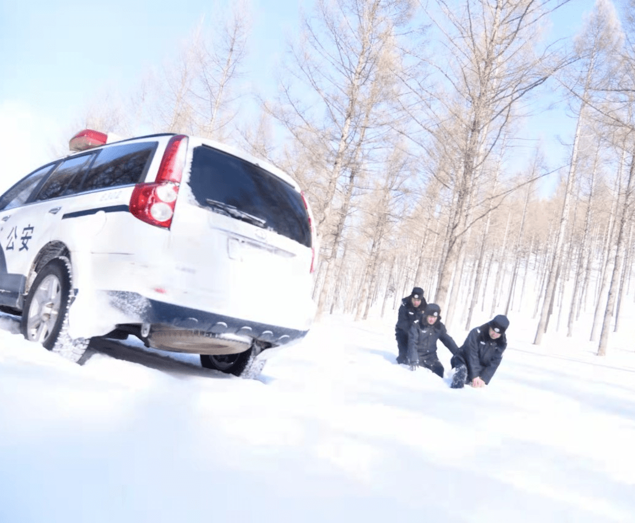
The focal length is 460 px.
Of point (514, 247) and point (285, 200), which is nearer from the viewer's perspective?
point (285, 200)

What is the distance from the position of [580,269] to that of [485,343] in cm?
2740

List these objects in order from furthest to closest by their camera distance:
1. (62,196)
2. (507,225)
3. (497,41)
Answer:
(507,225)
(497,41)
(62,196)

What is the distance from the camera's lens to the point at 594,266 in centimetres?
5959

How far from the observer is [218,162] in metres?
3.01

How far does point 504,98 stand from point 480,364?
543 cm

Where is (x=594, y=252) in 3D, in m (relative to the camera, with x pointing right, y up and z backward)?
(26.91, 0.92, -44.72)

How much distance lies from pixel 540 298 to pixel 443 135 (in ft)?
111

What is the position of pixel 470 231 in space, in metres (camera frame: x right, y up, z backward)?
(7.54, 1.49, -22.66)

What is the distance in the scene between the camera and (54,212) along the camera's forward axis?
3316mm

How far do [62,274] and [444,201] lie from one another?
17.7 meters

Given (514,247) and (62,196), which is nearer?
(62,196)

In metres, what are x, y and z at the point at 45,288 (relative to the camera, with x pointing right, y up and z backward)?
(-1.84, -0.18, -3.11)

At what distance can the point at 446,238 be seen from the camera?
1127cm

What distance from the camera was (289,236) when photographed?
330 cm

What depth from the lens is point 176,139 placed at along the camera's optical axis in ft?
9.47

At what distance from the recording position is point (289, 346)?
11.3 feet

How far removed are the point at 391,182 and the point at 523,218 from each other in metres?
17.8

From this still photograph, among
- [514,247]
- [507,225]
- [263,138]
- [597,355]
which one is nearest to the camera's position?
[263,138]

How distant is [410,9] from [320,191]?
5.32m

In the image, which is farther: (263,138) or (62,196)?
(263,138)

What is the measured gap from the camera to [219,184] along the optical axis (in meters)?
2.93

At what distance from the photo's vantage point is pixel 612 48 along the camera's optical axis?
1169 centimetres
